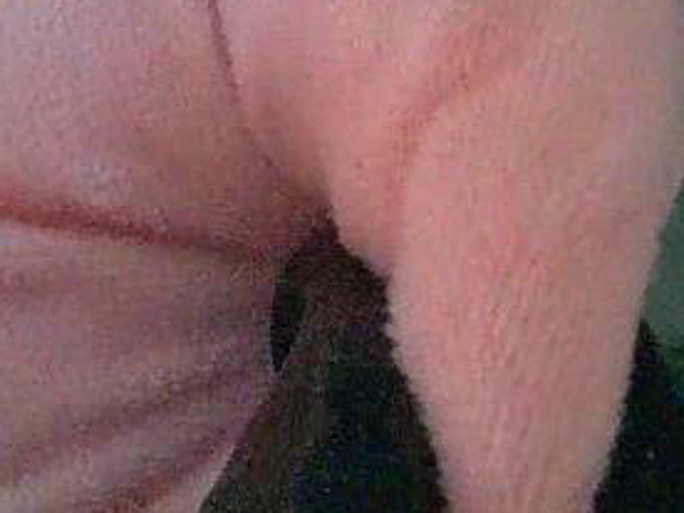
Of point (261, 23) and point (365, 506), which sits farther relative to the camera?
point (261, 23)

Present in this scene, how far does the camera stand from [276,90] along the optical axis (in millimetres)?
87

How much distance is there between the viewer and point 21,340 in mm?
98

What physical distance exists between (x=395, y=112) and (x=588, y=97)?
14mm

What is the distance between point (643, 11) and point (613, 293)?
2.0cm

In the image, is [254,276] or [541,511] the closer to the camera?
[541,511]

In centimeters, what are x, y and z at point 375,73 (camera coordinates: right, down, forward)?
(0.3, -1.3, 7.2)

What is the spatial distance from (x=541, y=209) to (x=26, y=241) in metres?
0.058

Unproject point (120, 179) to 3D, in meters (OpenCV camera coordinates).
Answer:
(-0.021, -0.007, 0.097)

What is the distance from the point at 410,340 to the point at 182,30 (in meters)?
0.044

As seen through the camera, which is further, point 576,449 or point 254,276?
point 254,276

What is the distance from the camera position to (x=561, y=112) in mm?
62

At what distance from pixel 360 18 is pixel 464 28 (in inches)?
0.43

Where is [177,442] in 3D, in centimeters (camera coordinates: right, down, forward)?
(-1.7, 1.9, 10.3)

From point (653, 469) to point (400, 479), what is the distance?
15 mm

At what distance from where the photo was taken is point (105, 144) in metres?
0.096

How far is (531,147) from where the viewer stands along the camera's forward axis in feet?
0.202

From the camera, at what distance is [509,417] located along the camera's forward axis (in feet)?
0.194

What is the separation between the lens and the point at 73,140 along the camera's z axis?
0.314 ft

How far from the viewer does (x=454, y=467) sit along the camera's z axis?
0.199ft

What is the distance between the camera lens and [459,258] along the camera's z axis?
6.1 centimetres
